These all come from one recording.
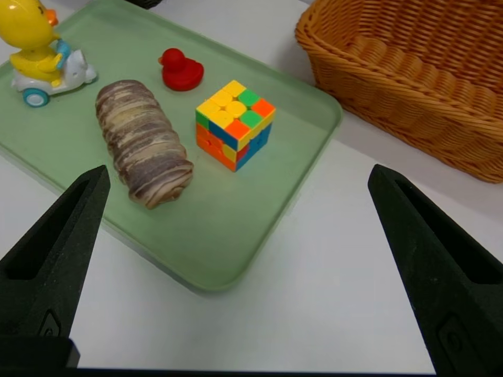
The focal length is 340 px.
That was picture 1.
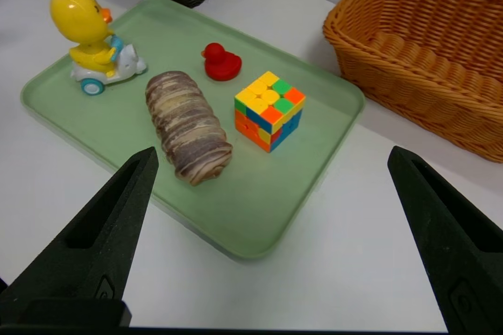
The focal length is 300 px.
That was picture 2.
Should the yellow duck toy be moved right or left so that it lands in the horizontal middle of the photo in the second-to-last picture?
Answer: right
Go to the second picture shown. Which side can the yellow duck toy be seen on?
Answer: left
